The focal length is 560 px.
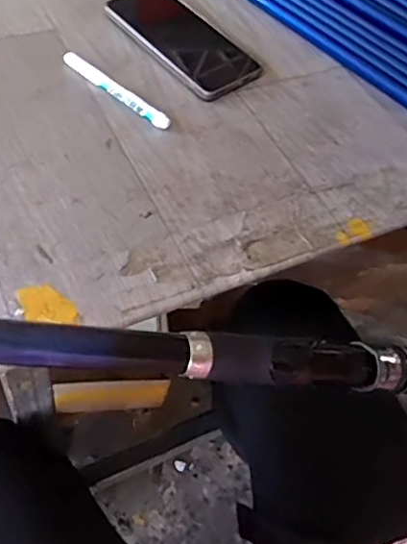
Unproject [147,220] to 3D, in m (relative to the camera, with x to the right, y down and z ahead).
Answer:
(-0.042, -0.038, 0.411)

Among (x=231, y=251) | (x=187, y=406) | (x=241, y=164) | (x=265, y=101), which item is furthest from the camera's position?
(x=187, y=406)

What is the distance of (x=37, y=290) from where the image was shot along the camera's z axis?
36.5cm

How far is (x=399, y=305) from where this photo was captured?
3.561 feet

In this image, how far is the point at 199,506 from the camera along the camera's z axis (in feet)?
3.52

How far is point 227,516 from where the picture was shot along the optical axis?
1.07 meters

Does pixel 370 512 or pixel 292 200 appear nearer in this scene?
pixel 292 200

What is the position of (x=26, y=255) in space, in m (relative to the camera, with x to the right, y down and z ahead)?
(-0.122, -0.012, 0.377)

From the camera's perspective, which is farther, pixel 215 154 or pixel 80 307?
pixel 215 154

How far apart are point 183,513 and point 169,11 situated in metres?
0.87

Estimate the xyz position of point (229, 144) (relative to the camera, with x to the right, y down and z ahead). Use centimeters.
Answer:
(2.2, -10.8, 46.8)

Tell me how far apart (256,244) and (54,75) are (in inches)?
9.46

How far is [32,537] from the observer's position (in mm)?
493

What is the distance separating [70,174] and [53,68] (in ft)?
0.43

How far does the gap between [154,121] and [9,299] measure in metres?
0.20

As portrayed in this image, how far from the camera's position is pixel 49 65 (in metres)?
0.48

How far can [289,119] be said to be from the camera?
497 millimetres

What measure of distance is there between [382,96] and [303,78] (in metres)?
0.07

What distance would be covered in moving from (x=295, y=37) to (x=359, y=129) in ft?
0.44

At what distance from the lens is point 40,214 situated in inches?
15.60

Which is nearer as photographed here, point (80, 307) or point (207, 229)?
point (80, 307)

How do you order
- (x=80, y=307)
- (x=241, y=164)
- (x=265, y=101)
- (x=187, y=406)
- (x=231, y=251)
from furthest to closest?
1. (x=187, y=406)
2. (x=265, y=101)
3. (x=241, y=164)
4. (x=231, y=251)
5. (x=80, y=307)

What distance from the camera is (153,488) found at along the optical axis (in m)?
1.08
